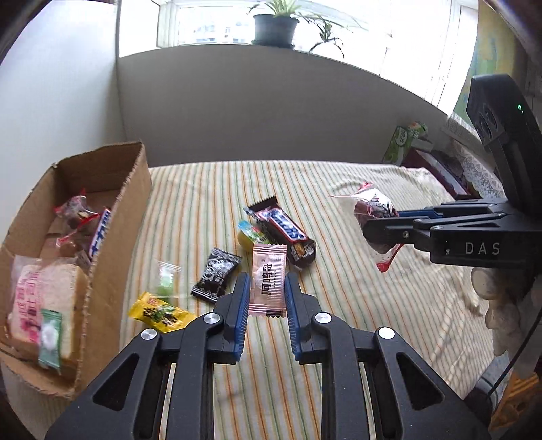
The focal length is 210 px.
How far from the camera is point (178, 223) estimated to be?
20.6 cm

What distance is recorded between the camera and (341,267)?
0.648 feet

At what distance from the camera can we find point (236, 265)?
178 millimetres

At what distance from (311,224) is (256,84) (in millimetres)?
548

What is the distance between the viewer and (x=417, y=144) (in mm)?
691

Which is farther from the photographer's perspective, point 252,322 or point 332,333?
point 252,322

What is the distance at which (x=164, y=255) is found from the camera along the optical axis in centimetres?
17.9

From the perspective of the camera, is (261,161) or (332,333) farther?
(261,161)

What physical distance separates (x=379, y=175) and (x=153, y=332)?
39.3 centimetres

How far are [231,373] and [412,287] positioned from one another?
202 millimetres

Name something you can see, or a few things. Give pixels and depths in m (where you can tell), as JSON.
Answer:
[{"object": "clear green candy", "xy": [166, 277]}, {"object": "yellow candy", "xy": [160, 312], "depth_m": 0.130}, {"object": "green tissue box", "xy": [402, 141], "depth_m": 0.732}, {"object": "black candy", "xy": [216, 274], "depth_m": 0.166}, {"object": "cardboard box", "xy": [136, 189], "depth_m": 0.173}, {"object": "pink sachet", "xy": [268, 278], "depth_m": 0.117}]

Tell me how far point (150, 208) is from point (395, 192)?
1.219 feet

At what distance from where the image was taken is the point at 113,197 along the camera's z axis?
21.4 cm

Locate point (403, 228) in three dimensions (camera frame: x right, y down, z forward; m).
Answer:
(0.087, 0.003, 0.112)

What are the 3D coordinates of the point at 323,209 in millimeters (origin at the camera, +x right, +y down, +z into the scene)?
(70, -19, 251)

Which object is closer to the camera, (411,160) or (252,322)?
(252,322)

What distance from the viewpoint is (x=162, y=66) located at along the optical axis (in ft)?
1.390

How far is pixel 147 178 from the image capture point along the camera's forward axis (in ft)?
0.696
